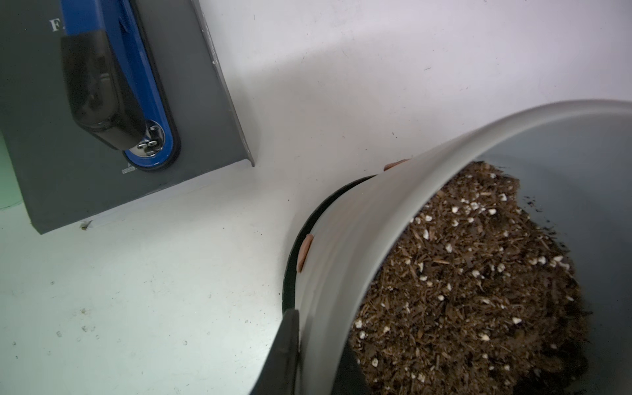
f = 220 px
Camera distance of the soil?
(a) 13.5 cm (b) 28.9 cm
(a) 13.5 cm
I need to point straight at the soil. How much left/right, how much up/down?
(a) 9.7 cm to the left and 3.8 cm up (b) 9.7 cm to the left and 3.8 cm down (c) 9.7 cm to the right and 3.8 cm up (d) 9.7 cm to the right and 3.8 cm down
(d) 9.7 cm to the right and 3.8 cm down
